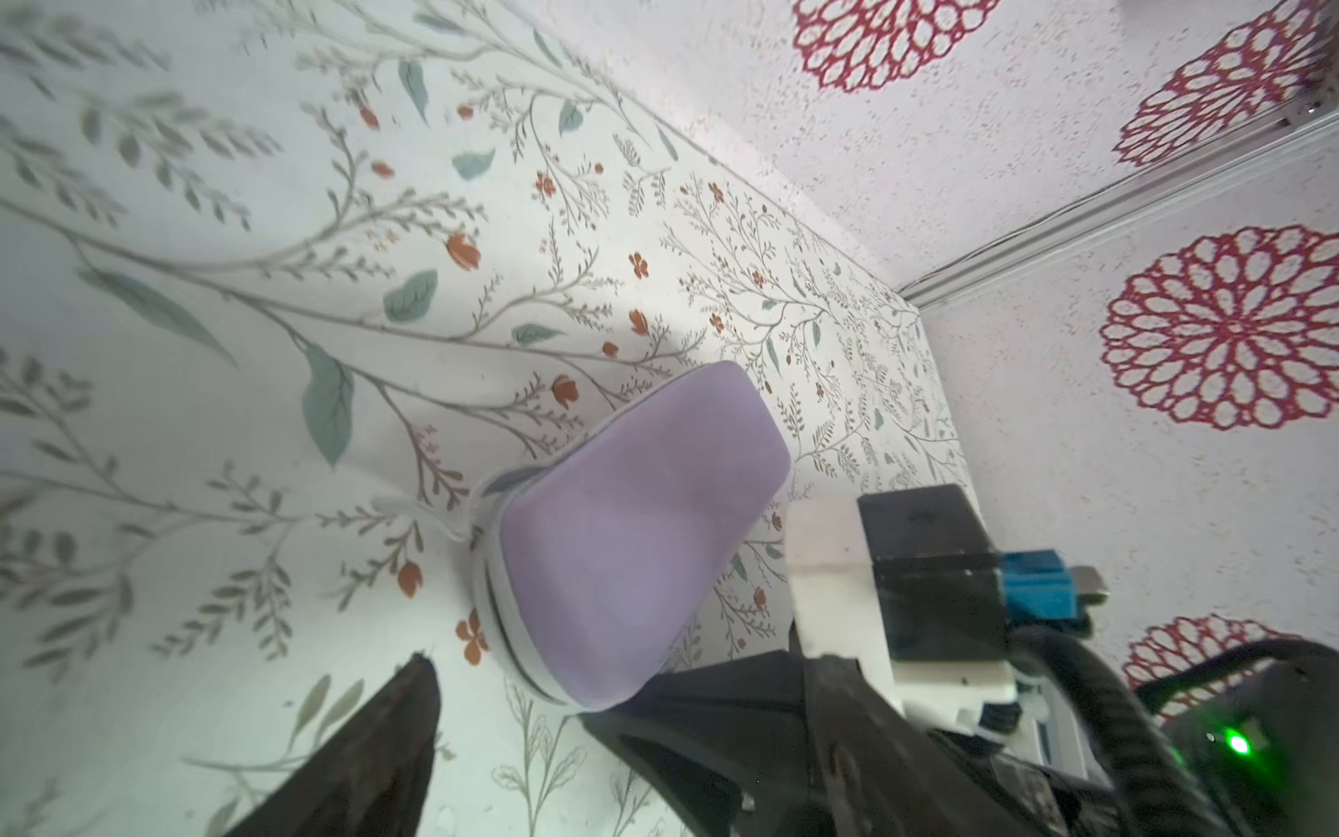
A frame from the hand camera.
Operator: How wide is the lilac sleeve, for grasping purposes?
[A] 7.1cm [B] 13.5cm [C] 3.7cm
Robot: A
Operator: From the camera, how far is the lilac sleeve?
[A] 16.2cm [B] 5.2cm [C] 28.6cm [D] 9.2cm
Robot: A
